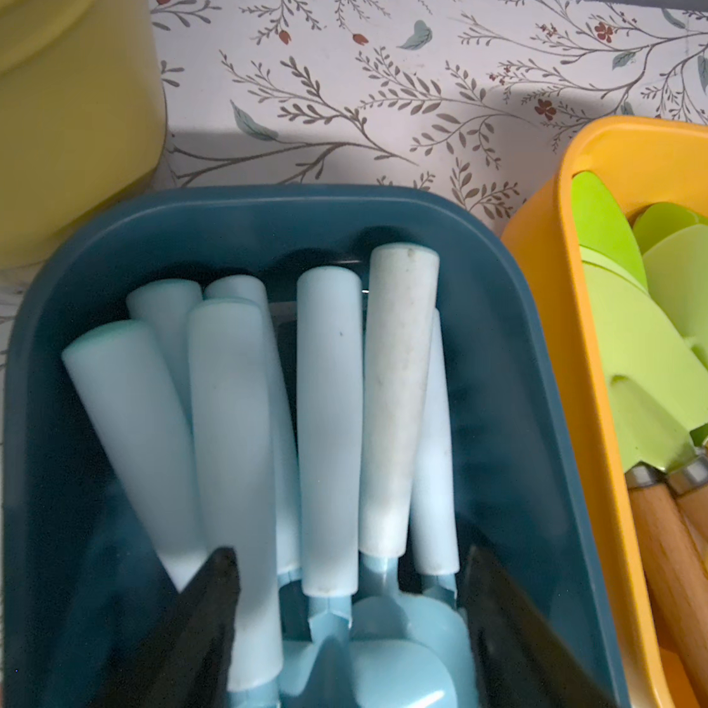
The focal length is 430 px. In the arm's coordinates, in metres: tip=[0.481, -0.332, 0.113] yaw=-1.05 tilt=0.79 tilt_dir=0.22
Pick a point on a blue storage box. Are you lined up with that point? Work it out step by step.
Blue storage box: at (89, 587)
Going straight down, the gripper lands at: (311, 538)
Error right in the image ≈ -0.063 m
Error up in the image ≈ -0.013 m
Image right, in the arm's axes = (cos(yaw), sin(yaw)) = (cos(-1.05), sin(-1.05)) = (0.498, -0.867)
Image up, in the arm's axes = (-sin(yaw), cos(yaw)) = (0.867, 0.498)
Move = error right × image right + error up × image up = -0.063 × (0.498, -0.867) + (-0.013) × (0.867, 0.498) = (-0.043, 0.048) m
Target = tip + move = (0.481, -0.332) + (-0.043, 0.048) = (0.438, -0.284) m
Distance to move = √((-0.043)² + 0.048²) = 0.064 m
Lined up (within 0.02 m)? 0.064 ≥ 0.02, so no
